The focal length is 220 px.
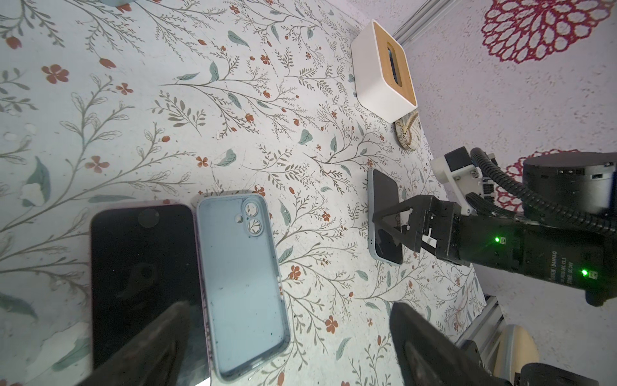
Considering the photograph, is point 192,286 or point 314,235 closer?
point 192,286

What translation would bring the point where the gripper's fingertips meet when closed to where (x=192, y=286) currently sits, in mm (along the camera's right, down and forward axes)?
(-82, 24, 89)

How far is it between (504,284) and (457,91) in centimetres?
48.2

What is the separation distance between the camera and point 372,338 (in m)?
0.285

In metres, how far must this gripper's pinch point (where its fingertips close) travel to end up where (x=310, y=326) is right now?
0.174

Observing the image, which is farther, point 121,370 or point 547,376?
point 547,376

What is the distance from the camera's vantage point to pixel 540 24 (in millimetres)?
475

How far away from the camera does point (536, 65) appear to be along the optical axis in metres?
0.482

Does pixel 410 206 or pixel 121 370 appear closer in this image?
pixel 121 370

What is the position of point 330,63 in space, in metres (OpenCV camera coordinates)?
(0.080, -0.238, 0.430)

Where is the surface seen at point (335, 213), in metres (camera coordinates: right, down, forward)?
(0.066, 0.030, 0.315)

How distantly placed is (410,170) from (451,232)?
10.28 inches

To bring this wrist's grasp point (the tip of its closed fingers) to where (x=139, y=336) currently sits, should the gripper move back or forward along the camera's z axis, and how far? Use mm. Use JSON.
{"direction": "back", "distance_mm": 23}

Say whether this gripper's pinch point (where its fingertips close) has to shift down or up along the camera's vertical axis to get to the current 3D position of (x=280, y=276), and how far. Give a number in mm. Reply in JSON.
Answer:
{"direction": "down", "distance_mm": 35}

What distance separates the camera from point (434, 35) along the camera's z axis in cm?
64.1

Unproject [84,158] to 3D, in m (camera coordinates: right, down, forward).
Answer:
(-0.167, -0.025, 0.175)

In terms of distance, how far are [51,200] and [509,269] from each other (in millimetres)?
426

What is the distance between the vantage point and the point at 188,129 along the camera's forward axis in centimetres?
23.0

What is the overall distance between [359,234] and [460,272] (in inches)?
12.92

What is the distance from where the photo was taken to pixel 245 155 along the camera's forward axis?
0.259 m

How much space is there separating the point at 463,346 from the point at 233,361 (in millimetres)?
437

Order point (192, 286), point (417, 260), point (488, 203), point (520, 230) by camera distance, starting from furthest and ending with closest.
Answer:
point (417, 260)
point (488, 203)
point (520, 230)
point (192, 286)

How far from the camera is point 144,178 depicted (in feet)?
0.639

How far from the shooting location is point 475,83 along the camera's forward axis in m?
0.567

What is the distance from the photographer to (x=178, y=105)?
9.12 inches

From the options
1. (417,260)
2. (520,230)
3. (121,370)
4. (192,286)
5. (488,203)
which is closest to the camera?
(121,370)

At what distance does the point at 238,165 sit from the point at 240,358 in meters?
0.178
